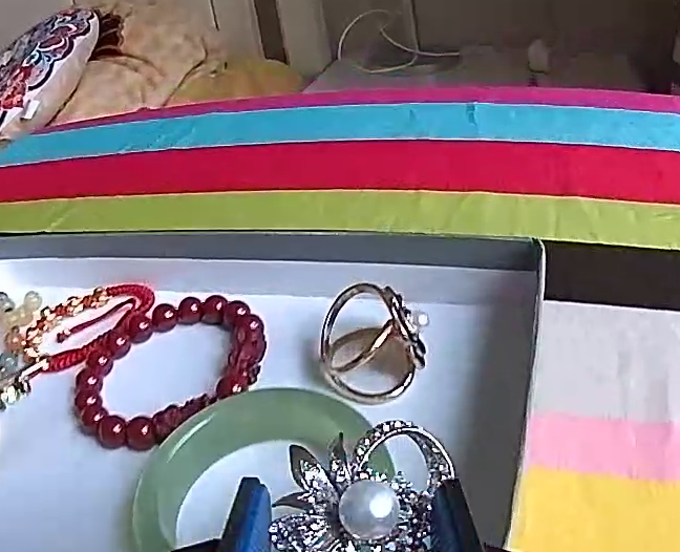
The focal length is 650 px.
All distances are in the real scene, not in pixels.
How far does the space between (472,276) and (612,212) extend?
0.11 m

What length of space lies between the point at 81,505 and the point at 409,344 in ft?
0.42

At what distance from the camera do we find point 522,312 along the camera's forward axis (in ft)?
0.75

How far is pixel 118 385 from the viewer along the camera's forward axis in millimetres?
248

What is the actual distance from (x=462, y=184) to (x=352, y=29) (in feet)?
2.61

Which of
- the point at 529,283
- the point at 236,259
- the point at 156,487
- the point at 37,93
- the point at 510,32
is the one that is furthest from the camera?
the point at 510,32

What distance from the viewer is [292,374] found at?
9.29 inches

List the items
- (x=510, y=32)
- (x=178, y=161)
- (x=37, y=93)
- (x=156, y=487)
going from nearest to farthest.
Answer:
1. (x=156, y=487)
2. (x=178, y=161)
3. (x=37, y=93)
4. (x=510, y=32)

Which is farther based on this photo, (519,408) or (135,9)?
(135,9)

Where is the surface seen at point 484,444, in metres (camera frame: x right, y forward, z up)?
(0.045, 0.192, -0.052)

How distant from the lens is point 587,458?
0.19 metres

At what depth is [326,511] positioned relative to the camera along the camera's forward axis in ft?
0.39

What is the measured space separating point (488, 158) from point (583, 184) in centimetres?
6.1

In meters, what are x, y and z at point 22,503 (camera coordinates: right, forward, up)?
(-0.116, 0.204, -0.080)

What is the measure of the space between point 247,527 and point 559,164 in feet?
0.99

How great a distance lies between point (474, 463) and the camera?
18.8 cm

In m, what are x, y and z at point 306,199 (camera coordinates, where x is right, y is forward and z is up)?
(-0.018, 0.356, 0.042)

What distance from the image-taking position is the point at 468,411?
8.10 inches

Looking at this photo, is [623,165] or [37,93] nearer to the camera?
[623,165]

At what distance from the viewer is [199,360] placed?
25.2 centimetres

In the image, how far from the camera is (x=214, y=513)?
0.19 meters

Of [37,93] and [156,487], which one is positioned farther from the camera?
[37,93]

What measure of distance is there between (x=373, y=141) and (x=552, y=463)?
0.27 metres
